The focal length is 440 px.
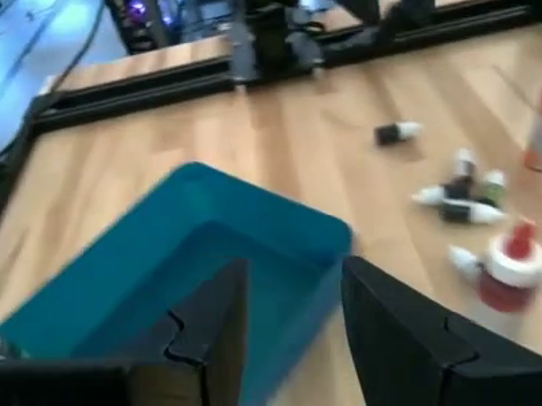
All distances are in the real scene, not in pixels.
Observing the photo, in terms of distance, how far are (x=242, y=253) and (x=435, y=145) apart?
0.754 feet

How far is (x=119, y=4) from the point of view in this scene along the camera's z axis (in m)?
2.23

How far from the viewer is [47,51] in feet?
10.10

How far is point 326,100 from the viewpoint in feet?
1.80

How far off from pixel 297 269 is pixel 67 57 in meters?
3.14

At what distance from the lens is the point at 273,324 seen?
346mm

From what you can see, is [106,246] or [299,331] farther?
[106,246]

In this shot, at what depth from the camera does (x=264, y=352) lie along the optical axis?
33.3 cm

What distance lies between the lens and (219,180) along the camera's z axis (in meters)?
0.39

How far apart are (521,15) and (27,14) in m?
4.29

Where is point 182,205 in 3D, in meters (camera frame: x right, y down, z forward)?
(-0.084, 0.002, 0.411)

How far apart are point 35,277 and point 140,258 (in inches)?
5.01

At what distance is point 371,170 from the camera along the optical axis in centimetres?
45.0

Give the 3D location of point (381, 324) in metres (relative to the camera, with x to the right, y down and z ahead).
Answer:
(0.020, 0.022, 0.080)

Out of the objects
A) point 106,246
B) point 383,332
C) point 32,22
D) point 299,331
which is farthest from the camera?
point 32,22

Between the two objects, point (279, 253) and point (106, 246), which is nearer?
point (106, 246)

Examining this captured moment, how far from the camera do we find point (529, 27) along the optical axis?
1.902 feet

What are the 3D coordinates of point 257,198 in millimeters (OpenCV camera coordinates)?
(-11, -4, 363)

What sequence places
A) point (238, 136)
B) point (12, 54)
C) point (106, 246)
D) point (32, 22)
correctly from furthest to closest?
point (32, 22) → point (12, 54) → point (238, 136) → point (106, 246)

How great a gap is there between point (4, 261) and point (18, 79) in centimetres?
291.2

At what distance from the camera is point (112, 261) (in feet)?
1.21

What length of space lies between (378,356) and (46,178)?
56.0 centimetres

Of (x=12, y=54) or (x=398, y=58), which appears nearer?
(x=398, y=58)
